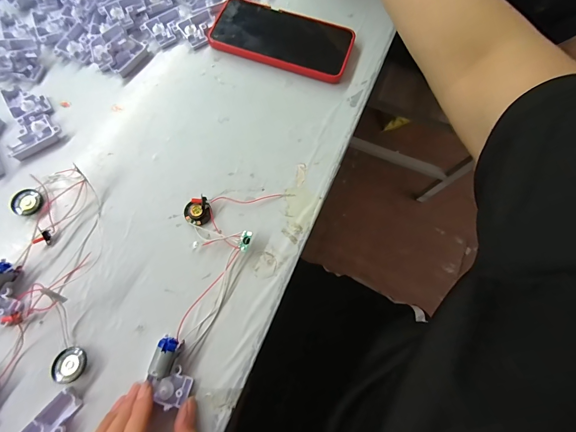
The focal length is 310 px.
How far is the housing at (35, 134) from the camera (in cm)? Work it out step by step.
Edges: (9, 153), (59, 127)
Physical size ≈ 5.8 cm
Apparent size = √((59 − 9)² + (153 − 127)²) = 56 px
Depth = focal length × physical size / apparent size = 310 × 5.8 / 56 = 32.1 cm
